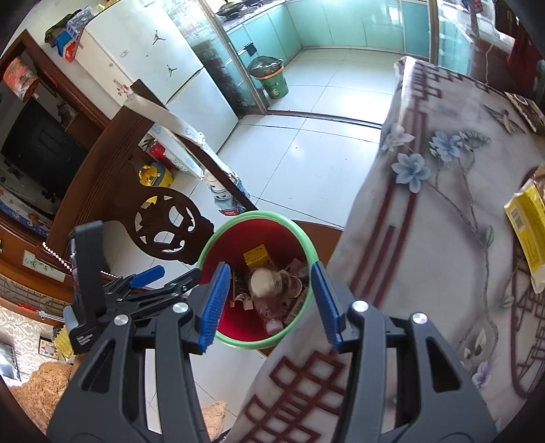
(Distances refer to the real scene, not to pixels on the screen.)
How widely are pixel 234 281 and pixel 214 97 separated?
1.432 m

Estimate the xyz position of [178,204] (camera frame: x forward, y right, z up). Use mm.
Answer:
(453, -214, 20)

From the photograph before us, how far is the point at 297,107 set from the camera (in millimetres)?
1513

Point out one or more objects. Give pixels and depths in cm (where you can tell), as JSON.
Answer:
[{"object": "yellow wrapper", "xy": [527, 232]}, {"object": "tabletop", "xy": [425, 238], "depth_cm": 19.7}]

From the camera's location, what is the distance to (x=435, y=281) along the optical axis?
0.566 feet

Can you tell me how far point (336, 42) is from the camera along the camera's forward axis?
175.2 centimetres

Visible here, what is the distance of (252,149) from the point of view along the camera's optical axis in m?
1.470

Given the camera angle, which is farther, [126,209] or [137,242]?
[137,242]

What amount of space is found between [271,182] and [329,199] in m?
0.375

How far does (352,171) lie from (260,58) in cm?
131.7

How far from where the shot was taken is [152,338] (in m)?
0.060

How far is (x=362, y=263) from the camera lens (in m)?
0.216

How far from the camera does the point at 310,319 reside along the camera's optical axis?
0.218 meters

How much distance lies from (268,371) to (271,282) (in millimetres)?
192

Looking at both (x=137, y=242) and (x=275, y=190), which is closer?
(x=137, y=242)

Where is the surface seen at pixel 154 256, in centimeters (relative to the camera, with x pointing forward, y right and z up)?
(42.7, -27.1, -9.8)

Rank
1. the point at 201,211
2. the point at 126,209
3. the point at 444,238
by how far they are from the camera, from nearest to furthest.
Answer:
the point at 444,238, the point at 126,209, the point at 201,211

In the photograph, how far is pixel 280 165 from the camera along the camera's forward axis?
1307 millimetres
